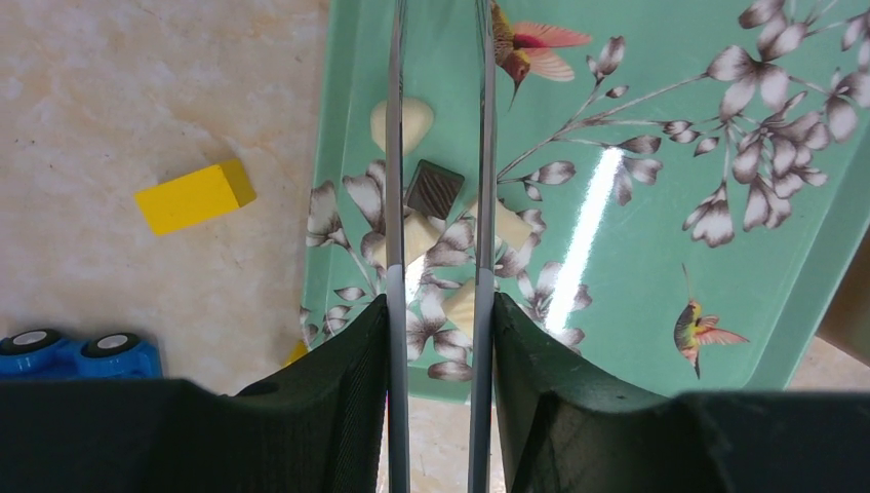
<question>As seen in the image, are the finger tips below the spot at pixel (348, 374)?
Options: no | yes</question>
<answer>no</answer>
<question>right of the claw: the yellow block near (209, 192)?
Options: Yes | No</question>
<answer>No</answer>
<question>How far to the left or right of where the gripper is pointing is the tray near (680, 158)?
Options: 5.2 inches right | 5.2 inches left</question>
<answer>5.2 inches right</answer>
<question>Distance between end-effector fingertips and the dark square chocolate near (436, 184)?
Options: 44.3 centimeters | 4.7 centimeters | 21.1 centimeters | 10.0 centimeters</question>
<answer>10.0 centimeters</answer>
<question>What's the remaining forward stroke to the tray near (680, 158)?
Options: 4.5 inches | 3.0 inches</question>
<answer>4.5 inches</answer>
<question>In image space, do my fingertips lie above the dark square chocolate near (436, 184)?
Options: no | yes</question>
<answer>no</answer>
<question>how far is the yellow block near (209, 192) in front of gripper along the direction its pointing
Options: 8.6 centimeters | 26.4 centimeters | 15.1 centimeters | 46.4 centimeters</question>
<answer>8.6 centimeters</answer>
